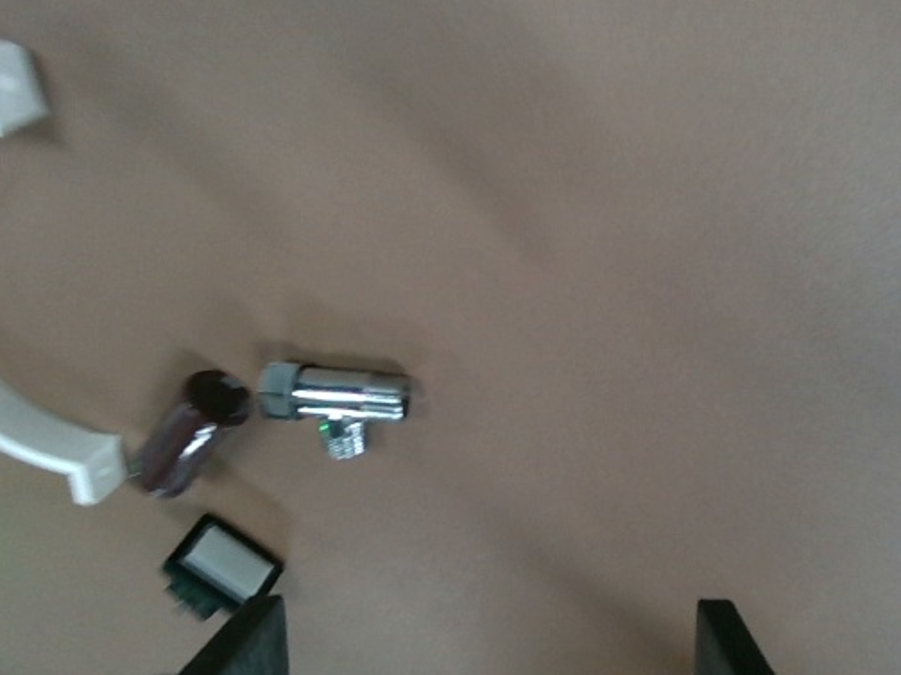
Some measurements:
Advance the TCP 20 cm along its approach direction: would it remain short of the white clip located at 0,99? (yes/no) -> No.
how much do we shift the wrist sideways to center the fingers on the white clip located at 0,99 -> Left: 17.4 cm.
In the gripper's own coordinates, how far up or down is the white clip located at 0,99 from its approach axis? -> Up: 15.0 cm.
